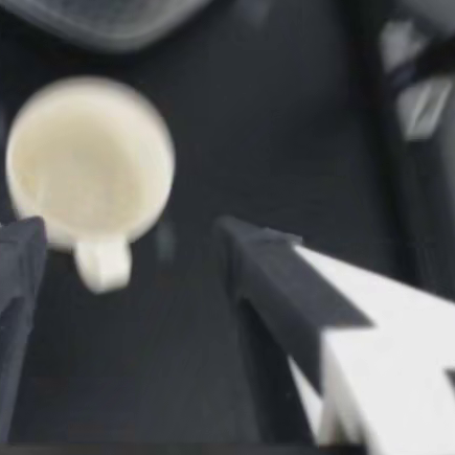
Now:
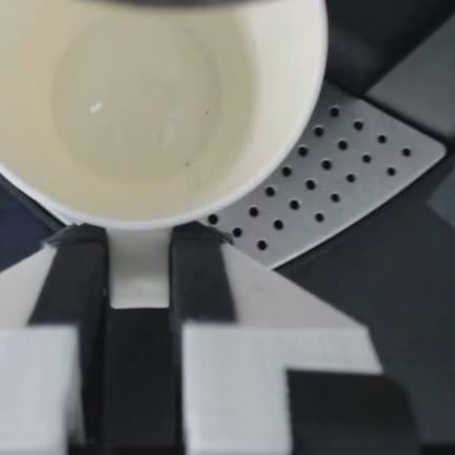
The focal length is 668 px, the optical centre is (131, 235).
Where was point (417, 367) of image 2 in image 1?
[239, 95]
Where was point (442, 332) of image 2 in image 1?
[249, 73]
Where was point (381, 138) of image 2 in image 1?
out of view
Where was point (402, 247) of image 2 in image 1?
[220, 28]
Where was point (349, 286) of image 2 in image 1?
[195, 52]
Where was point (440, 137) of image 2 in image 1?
out of view
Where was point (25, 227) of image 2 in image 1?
out of view
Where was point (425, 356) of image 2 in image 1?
[242, 88]
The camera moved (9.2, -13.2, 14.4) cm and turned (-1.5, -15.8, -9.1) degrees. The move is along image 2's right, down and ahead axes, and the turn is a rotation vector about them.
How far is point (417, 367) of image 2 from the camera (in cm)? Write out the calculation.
Match in image 1: (239, 95)
Lens distortion: small
Corrected for the turn = (239, 95) rotated by (1.5, 15.8, 9.1) degrees = (468, 99)
Parallax in y = 99 - 367 = -268 px
Pixels from centre = 99 - 235 = -136 px
Depth = (focal length * move down - pixels from centre * move ahead) / parallax = (668 * (-13.2) - (-136) * 14.4) / (-268) = (-8817.6 - (-1958.4)) / (-268) = -6859.2 / (-268) = 25.6 cm
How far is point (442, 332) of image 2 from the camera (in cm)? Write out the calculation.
Match in image 1: (249, 73)
Lens distortion: small
Corrected for the turn = (249, 73) rotated by (1.5, 15.8, 9.1) degrees = (485, 76)
Parallax in y = 76 - 332 = -256 px
Pixels from centre = 76 - 235 = -159 px
Depth = (focal length * move down - pixels from centre * move ahead) / parallax = (668 * (-13.2) - (-159) * 14.4) / (-256) = (-8817.6 - (-2289.6)) / (-256) = -6528 / (-256) = 25.5 cm
